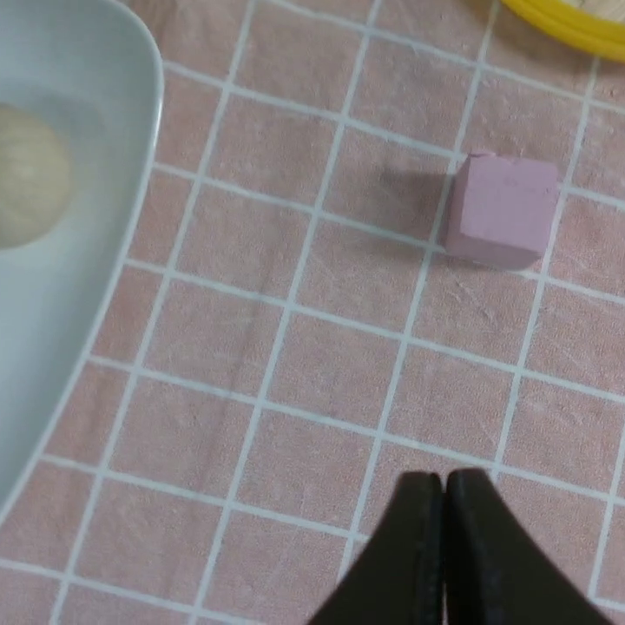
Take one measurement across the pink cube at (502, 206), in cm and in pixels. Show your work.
True size ~ 4.2 cm
Edge pixels: (493, 265), (510, 159)
Size in the image = sqrt((510 - 493)**2 + (265 - 159)**2) = 107 px
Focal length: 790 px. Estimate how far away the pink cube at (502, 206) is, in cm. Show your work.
Distance from the camera = focal length * true size / size in the image = 790 * 4.2 / 107 = 31.0 cm
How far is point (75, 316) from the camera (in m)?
0.297
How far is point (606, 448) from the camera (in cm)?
31.8
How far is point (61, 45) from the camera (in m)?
0.307
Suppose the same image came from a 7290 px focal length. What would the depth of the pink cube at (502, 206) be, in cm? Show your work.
Distance from the camera = focal length * true size / size in the image = 7290 * 4.2 / 107 = 286.1 cm
